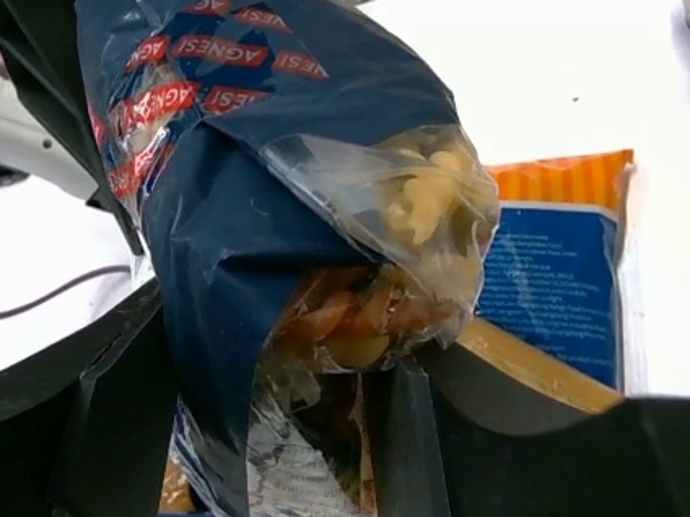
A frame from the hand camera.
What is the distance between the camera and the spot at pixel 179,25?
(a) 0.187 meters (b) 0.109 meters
b
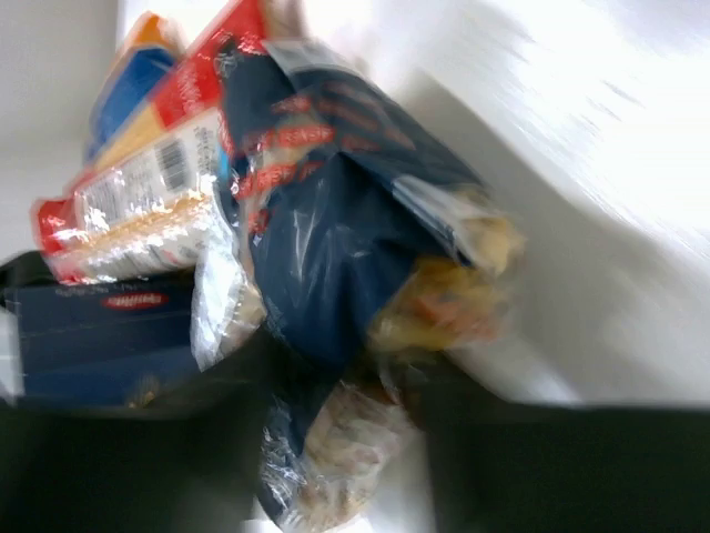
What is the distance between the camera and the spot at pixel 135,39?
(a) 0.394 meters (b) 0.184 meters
a
